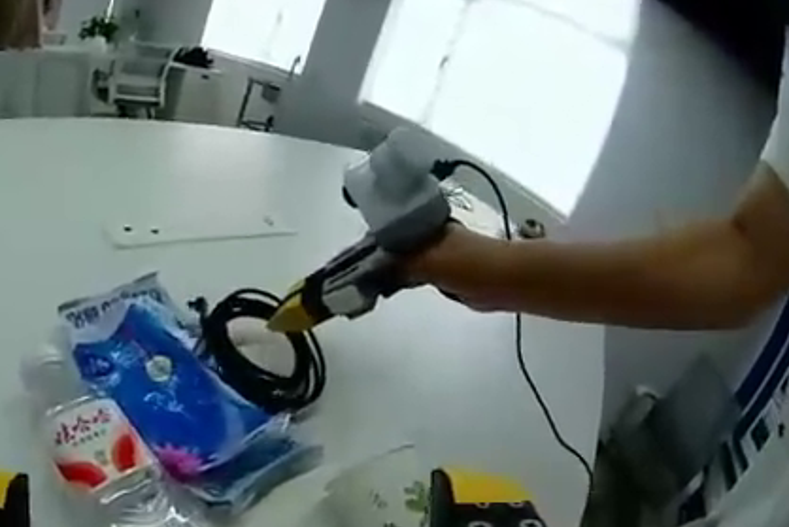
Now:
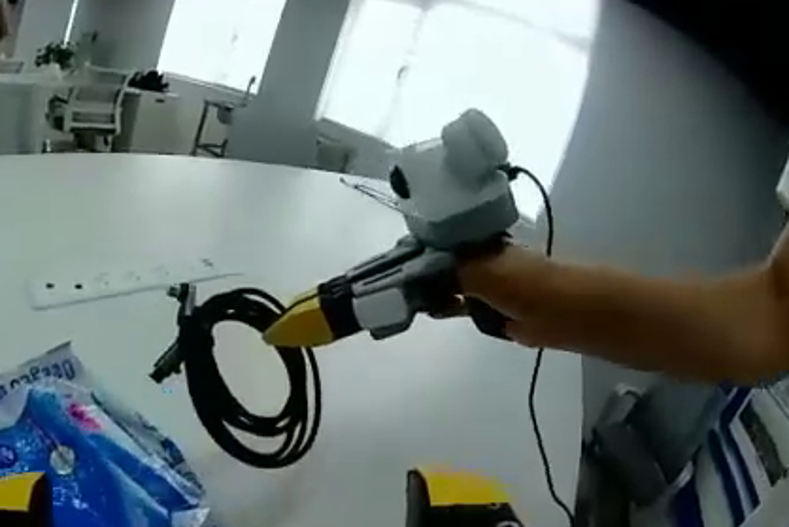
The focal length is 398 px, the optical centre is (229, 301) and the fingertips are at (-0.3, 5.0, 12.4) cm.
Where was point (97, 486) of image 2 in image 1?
[192, 391]
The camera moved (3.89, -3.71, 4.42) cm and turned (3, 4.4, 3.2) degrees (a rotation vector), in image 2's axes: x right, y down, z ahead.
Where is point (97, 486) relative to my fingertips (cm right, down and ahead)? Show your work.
Match in image 1: (192, 391)
Lens distortion: too large to triangulate
Depth ~ 21.0 cm
Right of the camera ~ -7.9 cm
Down from the camera ~ 11.1 cm
Offset = (right, down, depth) - fingertips = (-7.9, 11.1, 21.0) - (-0.3, 5.0, 12.4) = (-7.6, 6.1, 8.6) cm
Is that point where the fingertips would close? no
